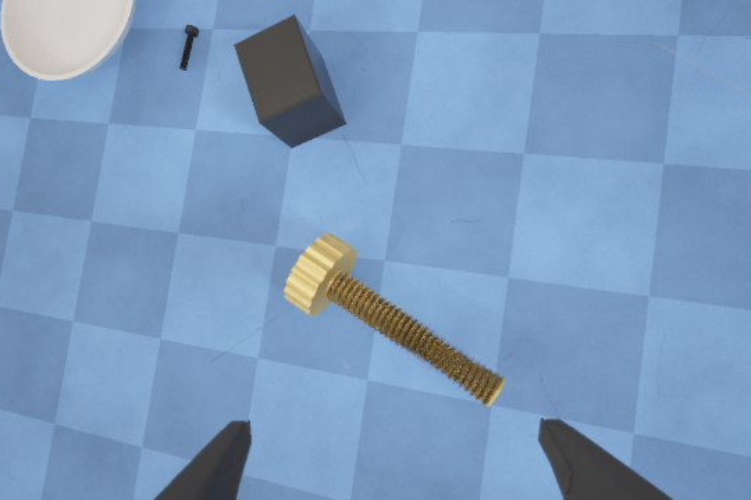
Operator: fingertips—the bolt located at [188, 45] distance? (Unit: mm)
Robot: 248 millimetres
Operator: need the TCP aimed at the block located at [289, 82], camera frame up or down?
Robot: Up
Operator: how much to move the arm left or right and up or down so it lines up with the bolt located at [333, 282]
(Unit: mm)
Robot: 21 millimetres left, 1 millimetre up
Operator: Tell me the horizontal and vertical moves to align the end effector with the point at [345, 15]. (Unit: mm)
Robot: 15 millimetres left, 123 millimetres up
